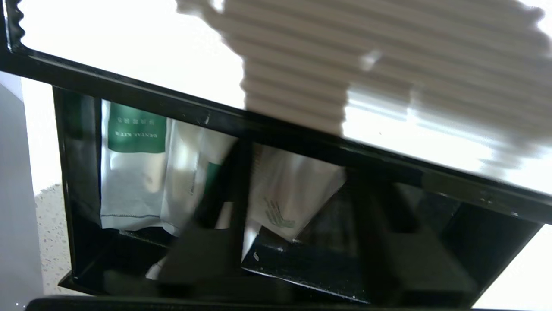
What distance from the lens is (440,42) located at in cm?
8.5

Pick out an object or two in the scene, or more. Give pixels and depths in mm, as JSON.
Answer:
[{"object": "white packet", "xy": [285, 194], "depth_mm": 138}, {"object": "green label", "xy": [137, 130], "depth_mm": 140}]

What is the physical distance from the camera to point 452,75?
3.44 inches

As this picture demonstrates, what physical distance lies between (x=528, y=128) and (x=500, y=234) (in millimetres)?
61

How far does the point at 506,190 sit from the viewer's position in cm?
9.5

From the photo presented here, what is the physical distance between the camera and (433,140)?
9.2 centimetres

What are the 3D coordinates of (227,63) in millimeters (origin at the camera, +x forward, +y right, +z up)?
(89, -16, 29)

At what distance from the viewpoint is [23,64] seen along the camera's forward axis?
0.093m

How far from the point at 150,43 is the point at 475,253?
170 mm

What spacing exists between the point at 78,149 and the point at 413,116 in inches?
5.76

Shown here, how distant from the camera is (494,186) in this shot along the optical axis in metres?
0.095

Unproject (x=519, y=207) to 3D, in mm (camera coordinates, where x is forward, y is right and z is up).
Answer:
(95, 84, -18)

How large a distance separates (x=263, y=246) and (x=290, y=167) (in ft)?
0.258

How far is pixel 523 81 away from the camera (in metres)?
0.087

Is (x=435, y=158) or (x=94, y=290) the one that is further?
(x=94, y=290)

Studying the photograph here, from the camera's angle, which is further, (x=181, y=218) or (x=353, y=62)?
(x=181, y=218)

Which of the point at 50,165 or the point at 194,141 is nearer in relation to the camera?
the point at 194,141

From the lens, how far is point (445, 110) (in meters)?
0.090
